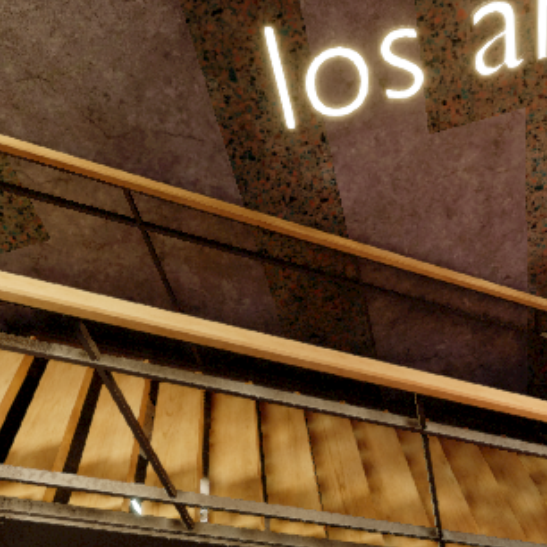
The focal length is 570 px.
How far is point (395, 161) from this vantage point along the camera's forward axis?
10.0 feet

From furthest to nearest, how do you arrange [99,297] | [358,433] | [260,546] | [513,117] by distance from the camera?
[358,433], [513,117], [260,546], [99,297]

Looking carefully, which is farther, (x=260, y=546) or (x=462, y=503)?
(x=462, y=503)

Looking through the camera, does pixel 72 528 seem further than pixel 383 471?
No

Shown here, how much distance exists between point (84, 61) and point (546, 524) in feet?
11.0

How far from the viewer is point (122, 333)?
3.37 meters

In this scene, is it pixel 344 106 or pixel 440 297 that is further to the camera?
pixel 440 297

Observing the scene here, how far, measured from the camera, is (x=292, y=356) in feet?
6.06

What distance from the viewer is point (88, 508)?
7.13 feet

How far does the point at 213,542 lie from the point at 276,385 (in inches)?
49.8

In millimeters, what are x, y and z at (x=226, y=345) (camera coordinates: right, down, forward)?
(-146, 240, 1812)

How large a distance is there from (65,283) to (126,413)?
4.85 feet

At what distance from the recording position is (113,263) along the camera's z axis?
3185 millimetres

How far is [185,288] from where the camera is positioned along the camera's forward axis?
10.7 ft

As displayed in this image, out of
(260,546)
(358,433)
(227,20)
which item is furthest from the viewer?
(358,433)

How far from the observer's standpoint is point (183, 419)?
9.58 ft

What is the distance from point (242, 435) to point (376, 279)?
118 centimetres

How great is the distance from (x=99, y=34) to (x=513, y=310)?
2667mm

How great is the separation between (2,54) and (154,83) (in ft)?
2.09

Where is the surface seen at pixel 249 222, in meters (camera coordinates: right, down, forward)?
(-0.11, -0.23, 2.93)

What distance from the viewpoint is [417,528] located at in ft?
7.74

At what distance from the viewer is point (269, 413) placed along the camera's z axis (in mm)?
3279

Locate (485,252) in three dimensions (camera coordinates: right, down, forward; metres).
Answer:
(1.23, -0.10, 3.30)
